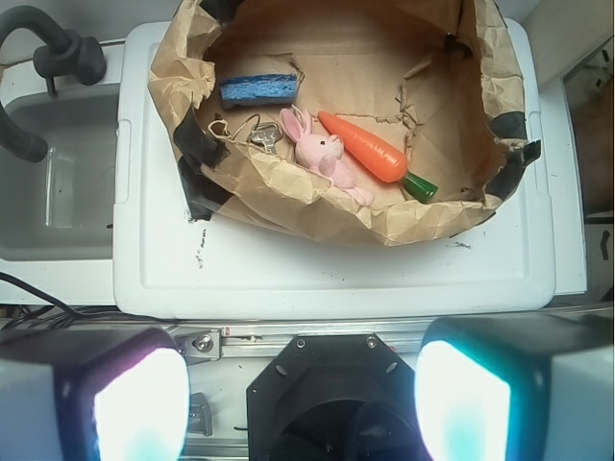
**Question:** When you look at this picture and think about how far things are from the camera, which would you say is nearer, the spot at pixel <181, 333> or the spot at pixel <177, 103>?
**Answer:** The spot at pixel <177, 103>.

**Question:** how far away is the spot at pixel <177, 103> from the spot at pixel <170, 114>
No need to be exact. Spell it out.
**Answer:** Nine millimetres.

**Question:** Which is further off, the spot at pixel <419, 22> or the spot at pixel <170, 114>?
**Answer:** The spot at pixel <419, 22>.

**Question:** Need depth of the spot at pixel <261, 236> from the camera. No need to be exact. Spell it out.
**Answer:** Three hundred eleven millimetres.

